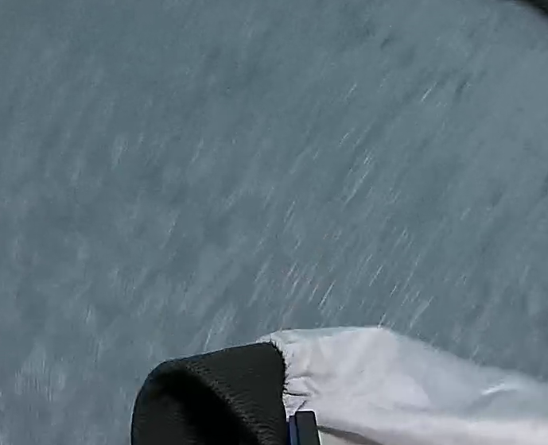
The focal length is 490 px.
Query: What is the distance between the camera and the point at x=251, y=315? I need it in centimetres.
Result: The depth is 23.6 cm.
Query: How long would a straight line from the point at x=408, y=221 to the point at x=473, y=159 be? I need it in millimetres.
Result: 112 mm
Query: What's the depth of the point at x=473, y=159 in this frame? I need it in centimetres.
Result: 37.0 cm.
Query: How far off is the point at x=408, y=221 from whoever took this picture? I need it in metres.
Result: About 0.304 m from the camera.
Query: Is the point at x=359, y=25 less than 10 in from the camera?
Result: No.
